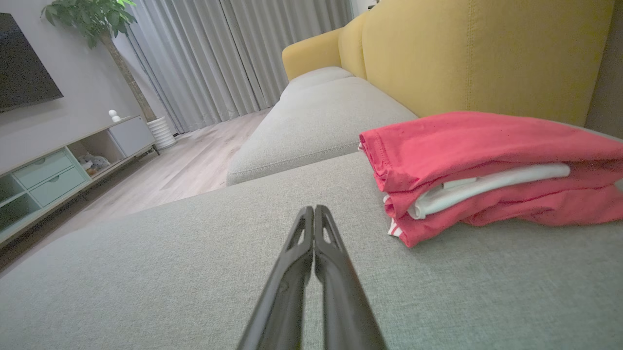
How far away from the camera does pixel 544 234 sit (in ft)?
0.59

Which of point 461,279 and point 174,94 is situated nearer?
point 461,279

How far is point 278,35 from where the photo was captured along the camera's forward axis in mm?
3105

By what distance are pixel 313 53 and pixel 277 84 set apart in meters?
1.07

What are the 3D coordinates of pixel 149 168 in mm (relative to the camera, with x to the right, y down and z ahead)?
(-1625, -254, 2371)

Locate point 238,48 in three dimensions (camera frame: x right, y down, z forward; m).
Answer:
(-0.990, -1.950, 3.175)

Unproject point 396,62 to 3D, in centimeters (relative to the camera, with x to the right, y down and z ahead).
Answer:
(29.3, -46.0, 82.8)

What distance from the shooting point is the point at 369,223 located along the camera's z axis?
23.9cm

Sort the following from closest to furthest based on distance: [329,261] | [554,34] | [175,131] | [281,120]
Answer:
[329,261] < [554,34] < [281,120] < [175,131]

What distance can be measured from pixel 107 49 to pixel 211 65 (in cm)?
115.6

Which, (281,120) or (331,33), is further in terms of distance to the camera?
(331,33)

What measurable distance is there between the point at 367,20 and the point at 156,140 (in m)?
2.79

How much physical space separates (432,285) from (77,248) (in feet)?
1.79

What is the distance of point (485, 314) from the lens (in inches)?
5.83

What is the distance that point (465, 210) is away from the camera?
0.18 metres

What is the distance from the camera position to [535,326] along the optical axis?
13.5 cm

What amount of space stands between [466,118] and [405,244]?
15.3 cm

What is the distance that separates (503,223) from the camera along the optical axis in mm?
198

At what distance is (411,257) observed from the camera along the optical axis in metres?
0.19

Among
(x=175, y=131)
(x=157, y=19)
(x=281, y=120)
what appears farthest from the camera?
(x=175, y=131)

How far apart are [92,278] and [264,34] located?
140.94 inches

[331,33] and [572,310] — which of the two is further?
[331,33]

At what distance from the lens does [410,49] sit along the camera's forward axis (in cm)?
68.5
